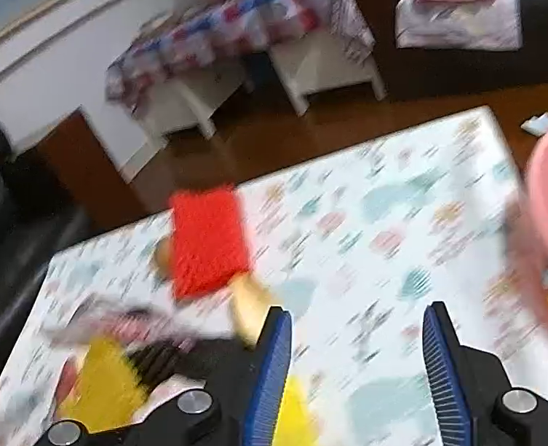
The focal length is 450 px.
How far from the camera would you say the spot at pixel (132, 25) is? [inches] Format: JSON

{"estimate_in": 84.7}

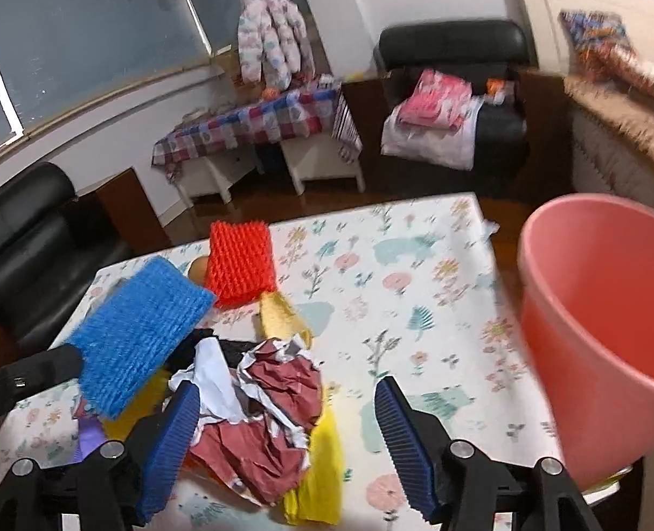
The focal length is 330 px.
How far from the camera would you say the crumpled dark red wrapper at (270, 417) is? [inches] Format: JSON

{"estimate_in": 5.4}

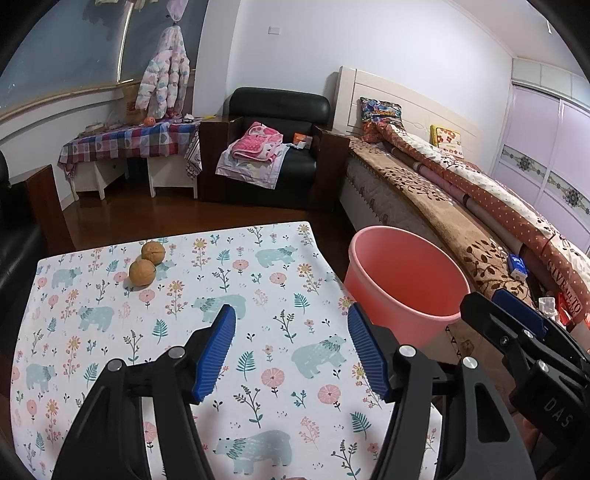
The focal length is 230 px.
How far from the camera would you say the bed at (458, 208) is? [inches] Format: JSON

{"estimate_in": 26.0}

